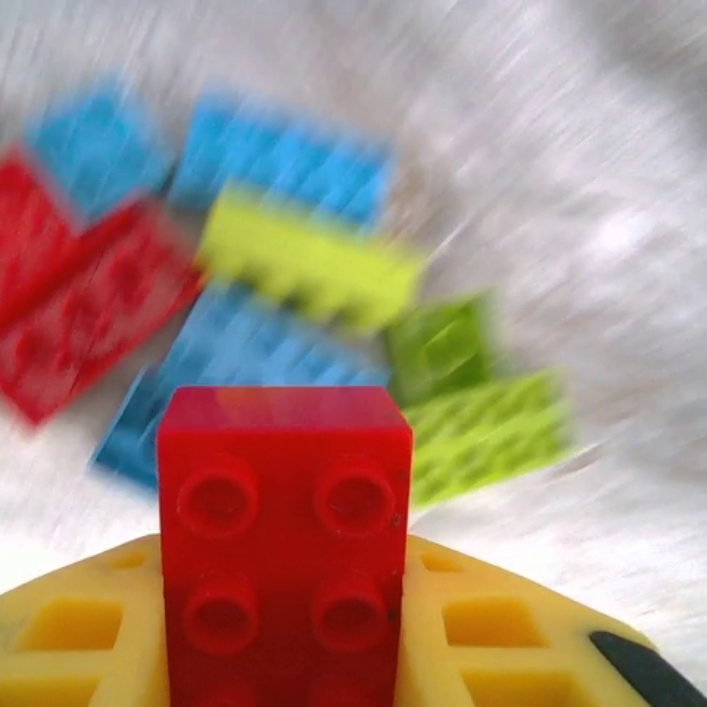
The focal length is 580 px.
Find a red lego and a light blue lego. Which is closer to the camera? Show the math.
Red lego: at (286, 479), depth ~ 6.4 cm
Light blue lego: at (267, 148), depth ~ 17.6 cm
Depths: 6.4 < 17.6
Closer to the camera: red lego
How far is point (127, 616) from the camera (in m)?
0.067
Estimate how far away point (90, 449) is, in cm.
18.0
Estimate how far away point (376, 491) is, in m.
0.065
